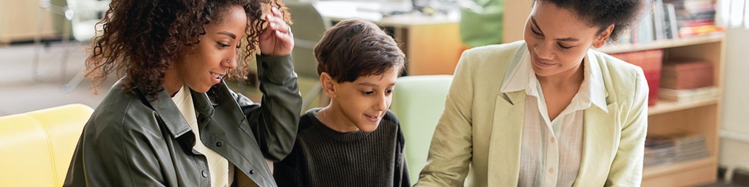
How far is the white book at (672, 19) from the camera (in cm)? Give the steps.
Endpoints: (669, 3), (675, 39)
Real span ≈ 16.9 cm
Span in pixels = √((675 − 669)² + (39 − 3)²) = 36 px
Focal length ≈ 720 px
Distance from the camera = focal length × real span ÷ span in pixels = 720 × 16.9 ÷ 36 = 338.0 cm
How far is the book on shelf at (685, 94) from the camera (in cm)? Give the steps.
Endpoints: (658, 95), (719, 93)
Real span ≈ 29.5 cm
Span in pixels = √((719 − 658)² + (95 − 93)²) = 61 px
Distance from the camera = focal length × real span ÷ span in pixels = 720 × 29.5 ÷ 61 = 348.2 cm
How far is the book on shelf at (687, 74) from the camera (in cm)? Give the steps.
Endpoints: (660, 74), (714, 74)
Real span ≈ 26.0 cm
Span in pixels = 714 − 660 = 54 px
Distance from the camera = focal length × real span ÷ span in pixels = 720 × 26.0 ÷ 54 = 346.7 cm
